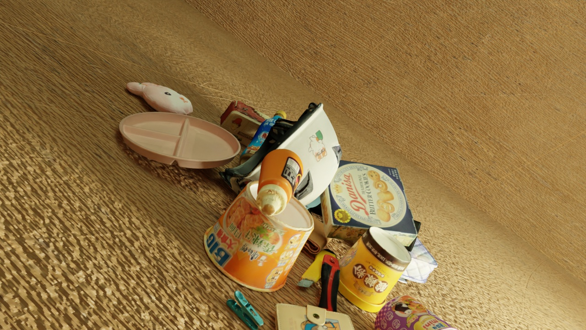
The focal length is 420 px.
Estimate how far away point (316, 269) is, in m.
0.746
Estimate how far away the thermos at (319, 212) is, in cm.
93.6
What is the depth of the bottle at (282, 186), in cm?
60.4
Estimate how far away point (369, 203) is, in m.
0.848
